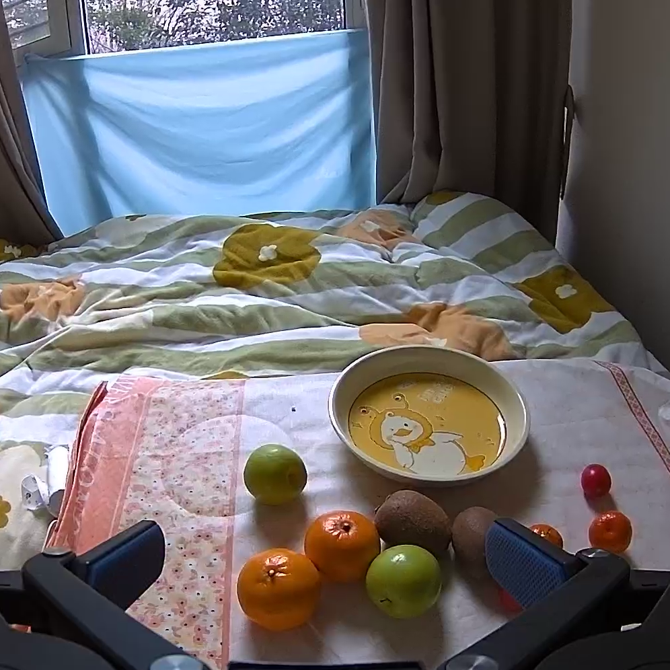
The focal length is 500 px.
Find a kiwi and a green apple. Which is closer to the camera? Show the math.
Kiwi: at (408, 518), depth ~ 38.6 cm
Green apple: at (405, 573), depth ~ 34.1 cm
Depths: 34.1 < 38.6
Answer: green apple
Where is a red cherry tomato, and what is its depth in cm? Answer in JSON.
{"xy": [595, 479], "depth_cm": 42.5}
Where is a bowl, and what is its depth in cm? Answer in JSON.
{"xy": [375, 366], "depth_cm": 55.4}
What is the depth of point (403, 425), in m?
0.512
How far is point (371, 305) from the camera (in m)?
1.014
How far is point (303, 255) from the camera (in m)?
1.114
